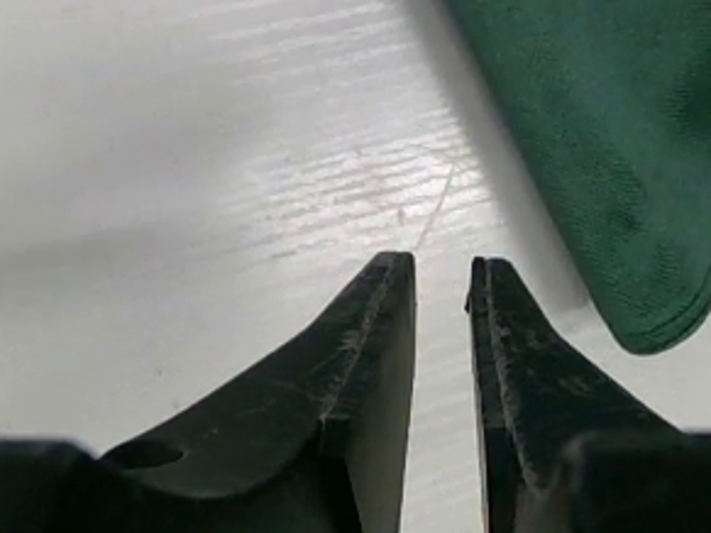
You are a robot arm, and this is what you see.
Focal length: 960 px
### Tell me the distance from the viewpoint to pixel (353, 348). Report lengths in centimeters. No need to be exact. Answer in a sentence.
Seen from the camera, pixel (353, 348) lies at a depth of 10 centimetres.

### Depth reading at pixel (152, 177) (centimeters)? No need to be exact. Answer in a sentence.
The depth of pixel (152, 177) is 19 centimetres.

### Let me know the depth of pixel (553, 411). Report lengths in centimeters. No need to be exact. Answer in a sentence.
From the lens, pixel (553, 411) is about 8 centimetres away.

